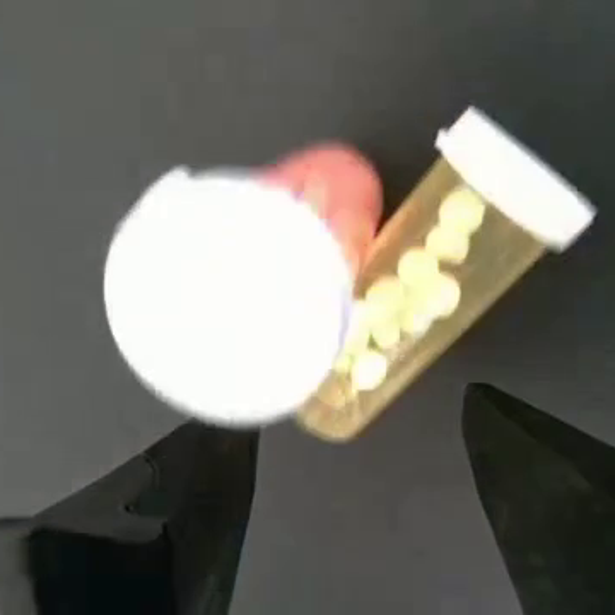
(1) is the yellow bottle at pixel [441, 282] left or right of the upright pink bottle at pixel [228, 296] in this picture?
Solution: right
(2) hey, quick one: if someone slid the upright pink bottle at pixel [228, 296] over to the yellow bottle at pixel [441, 282], would it be getting closer to the camera or farther from it?
Solution: farther
